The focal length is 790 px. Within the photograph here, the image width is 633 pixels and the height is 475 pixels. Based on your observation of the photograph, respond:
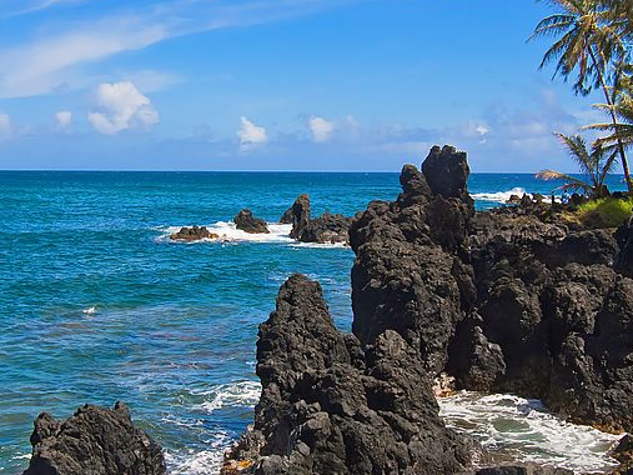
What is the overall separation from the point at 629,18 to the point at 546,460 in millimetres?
14878

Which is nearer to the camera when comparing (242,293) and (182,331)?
(182,331)

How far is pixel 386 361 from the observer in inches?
613

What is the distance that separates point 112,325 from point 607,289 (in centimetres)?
1829

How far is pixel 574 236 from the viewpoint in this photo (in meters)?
31.7

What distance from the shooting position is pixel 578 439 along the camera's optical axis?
649 inches

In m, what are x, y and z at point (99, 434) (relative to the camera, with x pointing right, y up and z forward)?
(-3.77, -3.42, 13.64)

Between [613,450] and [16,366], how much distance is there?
54.9 feet

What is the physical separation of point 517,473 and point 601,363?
8.45 m

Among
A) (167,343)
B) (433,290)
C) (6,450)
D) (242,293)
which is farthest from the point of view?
(242,293)

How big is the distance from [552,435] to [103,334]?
688 inches

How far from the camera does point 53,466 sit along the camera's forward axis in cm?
1277

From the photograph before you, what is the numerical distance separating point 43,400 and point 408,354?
9713mm

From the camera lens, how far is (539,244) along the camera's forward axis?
33.0 meters

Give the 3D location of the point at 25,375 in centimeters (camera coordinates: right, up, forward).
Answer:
(-832, -395, 2247)

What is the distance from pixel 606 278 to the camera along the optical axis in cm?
2136

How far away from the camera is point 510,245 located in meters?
28.0

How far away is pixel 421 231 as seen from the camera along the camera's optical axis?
1083 inches

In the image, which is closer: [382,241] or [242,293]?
[382,241]

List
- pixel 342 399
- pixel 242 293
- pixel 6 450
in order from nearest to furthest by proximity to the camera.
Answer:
1. pixel 342 399
2. pixel 6 450
3. pixel 242 293

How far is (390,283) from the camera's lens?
2109 centimetres

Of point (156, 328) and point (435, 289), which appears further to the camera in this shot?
point (156, 328)

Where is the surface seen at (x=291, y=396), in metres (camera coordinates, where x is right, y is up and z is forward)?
(-0.51, -3.26, 16.12)
